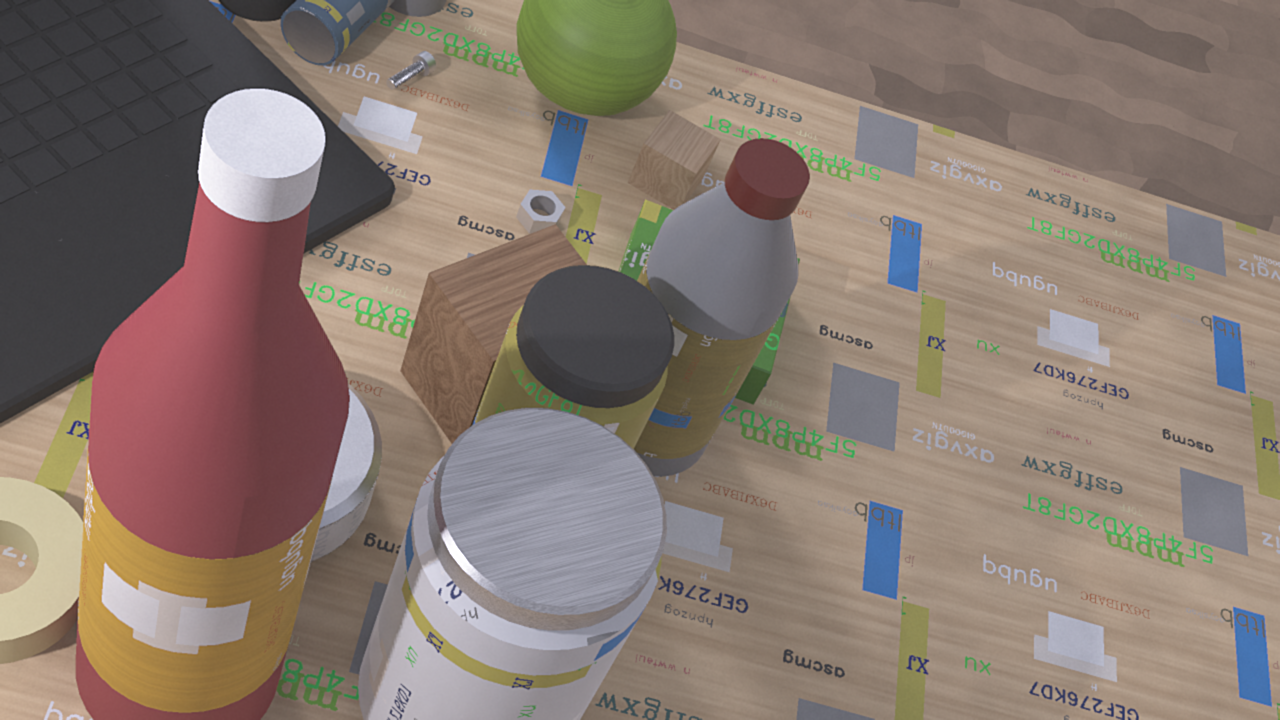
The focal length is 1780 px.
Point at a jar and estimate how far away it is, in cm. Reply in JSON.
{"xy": [516, 574], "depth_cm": 57.1}
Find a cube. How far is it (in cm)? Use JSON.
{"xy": [673, 160], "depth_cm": 87.0}
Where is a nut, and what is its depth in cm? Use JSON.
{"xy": [543, 204], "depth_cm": 86.4}
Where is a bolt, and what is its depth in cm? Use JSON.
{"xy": [418, 67], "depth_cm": 89.0}
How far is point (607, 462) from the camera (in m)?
0.606
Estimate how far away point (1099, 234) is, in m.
0.968
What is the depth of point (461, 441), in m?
0.595
